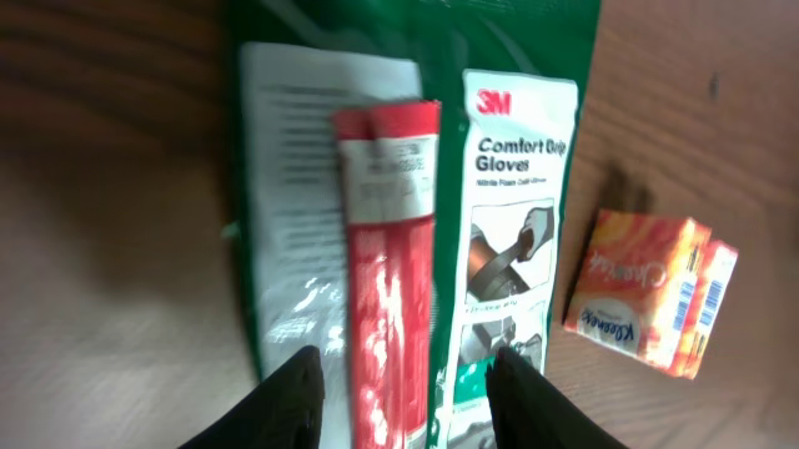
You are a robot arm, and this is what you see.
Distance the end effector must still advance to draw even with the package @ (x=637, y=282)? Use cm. 9.6 cm in the pointing direction.
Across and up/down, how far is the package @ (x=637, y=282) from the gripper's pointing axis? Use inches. Go 4.6 in right and 1.6 in down.
